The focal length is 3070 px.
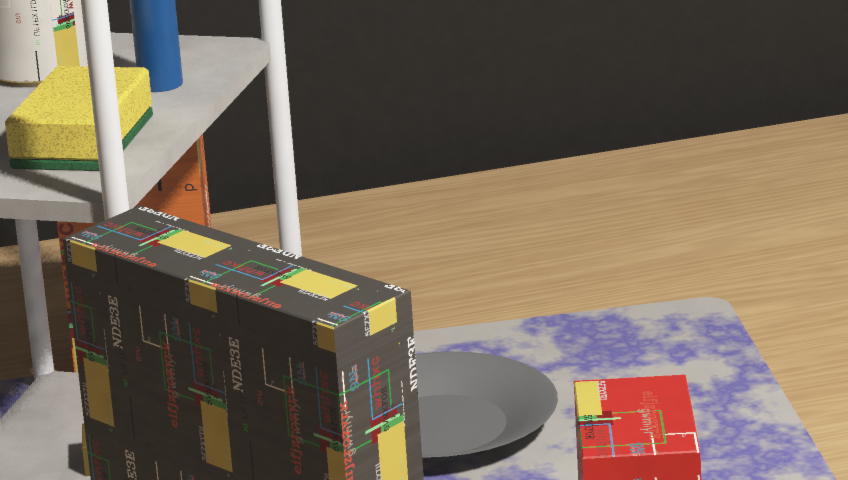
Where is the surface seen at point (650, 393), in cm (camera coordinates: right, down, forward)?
(12.2, 8.3, 165.5)

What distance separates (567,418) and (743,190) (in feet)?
1.334

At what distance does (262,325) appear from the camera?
4.891ft

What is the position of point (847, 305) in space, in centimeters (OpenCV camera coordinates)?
(29.6, 4.6, 214.8)

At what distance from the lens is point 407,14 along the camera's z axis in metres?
2.404

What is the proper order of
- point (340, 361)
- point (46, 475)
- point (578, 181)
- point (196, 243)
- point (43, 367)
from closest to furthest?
point (340, 361) < point (196, 243) < point (46, 475) < point (43, 367) < point (578, 181)

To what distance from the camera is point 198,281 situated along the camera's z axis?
59.67 inches

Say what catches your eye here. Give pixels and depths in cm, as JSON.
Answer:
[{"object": "sponge", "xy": [69, 119], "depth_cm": 174.9}]

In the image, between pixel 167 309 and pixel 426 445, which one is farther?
pixel 426 445

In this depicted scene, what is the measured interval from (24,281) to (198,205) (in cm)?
12.8

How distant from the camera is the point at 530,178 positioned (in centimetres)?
240.4

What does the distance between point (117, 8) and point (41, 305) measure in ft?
1.134

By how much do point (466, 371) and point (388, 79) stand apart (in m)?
0.427

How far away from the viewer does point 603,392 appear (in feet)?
5.445

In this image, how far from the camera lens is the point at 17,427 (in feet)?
6.626

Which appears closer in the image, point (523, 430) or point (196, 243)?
point (196, 243)

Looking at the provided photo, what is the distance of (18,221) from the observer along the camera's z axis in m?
2.050

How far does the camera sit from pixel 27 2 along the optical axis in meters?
1.870
